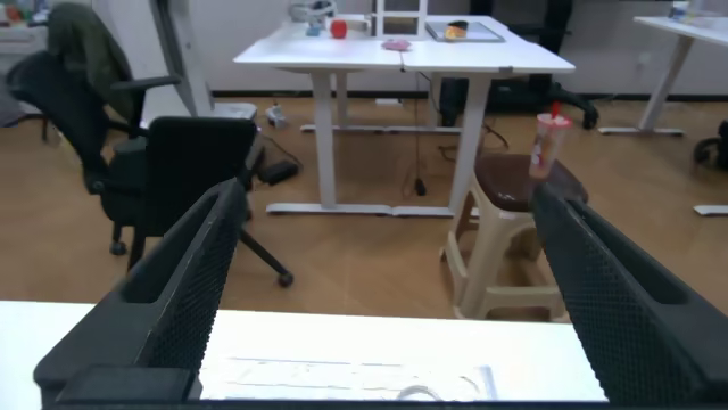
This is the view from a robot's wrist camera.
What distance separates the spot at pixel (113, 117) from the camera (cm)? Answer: 272.4
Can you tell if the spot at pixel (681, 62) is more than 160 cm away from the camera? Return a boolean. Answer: true
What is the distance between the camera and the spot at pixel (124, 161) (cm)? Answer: 118.3
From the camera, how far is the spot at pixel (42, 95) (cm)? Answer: 82.3
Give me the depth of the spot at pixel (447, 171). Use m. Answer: 2.086
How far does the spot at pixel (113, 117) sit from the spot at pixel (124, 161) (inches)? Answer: 77.0
